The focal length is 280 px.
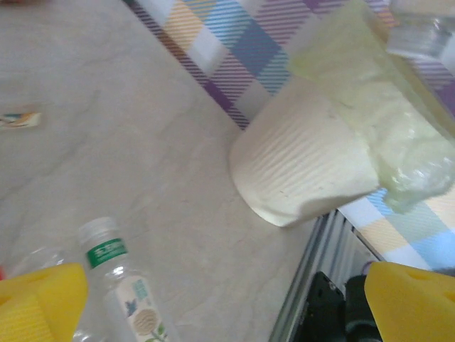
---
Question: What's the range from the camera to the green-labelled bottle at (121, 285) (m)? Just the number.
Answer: 0.269

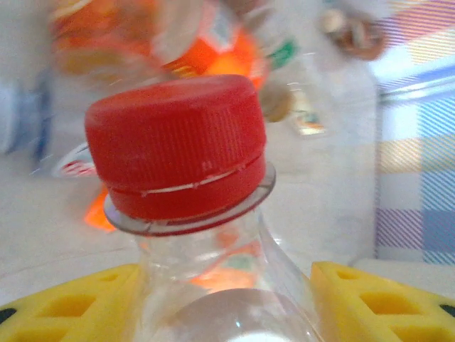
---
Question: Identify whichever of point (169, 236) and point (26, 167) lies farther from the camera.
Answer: point (26, 167)

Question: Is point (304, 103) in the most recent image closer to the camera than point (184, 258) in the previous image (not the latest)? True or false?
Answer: true

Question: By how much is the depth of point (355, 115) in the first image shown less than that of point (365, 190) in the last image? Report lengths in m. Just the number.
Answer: 0.255

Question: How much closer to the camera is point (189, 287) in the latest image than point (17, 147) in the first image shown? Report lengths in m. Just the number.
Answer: 0.267

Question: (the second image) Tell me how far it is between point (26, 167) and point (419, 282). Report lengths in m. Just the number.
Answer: 0.490

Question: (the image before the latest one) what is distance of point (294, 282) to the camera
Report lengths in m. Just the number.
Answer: 0.480

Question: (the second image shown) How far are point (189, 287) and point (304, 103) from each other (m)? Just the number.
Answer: 0.285

